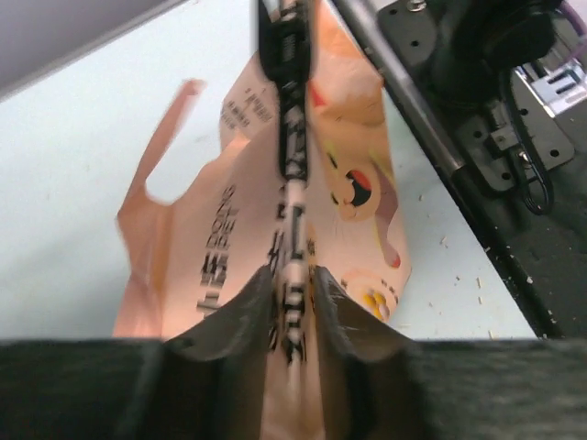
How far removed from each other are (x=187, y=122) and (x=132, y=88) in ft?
0.258

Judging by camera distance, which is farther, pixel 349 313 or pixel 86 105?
pixel 86 105

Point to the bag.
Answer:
(196,266)

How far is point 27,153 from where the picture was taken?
1.212 feet

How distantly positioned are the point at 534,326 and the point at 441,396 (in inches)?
11.16

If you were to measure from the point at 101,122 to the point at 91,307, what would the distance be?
0.185 metres

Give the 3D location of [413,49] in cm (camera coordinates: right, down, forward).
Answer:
(10.2, -15.2, 31.2)

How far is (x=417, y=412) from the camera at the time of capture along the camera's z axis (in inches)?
1.20

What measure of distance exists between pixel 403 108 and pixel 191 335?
0.944 ft

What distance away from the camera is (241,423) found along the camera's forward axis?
0.211 feet

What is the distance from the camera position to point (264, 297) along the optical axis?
0.351 ft

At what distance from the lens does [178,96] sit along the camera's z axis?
35.6 centimetres

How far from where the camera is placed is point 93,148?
35.8cm

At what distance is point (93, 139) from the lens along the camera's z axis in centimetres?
36.0

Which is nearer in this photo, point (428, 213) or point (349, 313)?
point (349, 313)

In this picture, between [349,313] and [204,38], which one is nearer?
[349,313]

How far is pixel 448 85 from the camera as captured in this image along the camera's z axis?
27.6cm

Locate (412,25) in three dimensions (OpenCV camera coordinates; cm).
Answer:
(10.4, -17.7, 31.8)
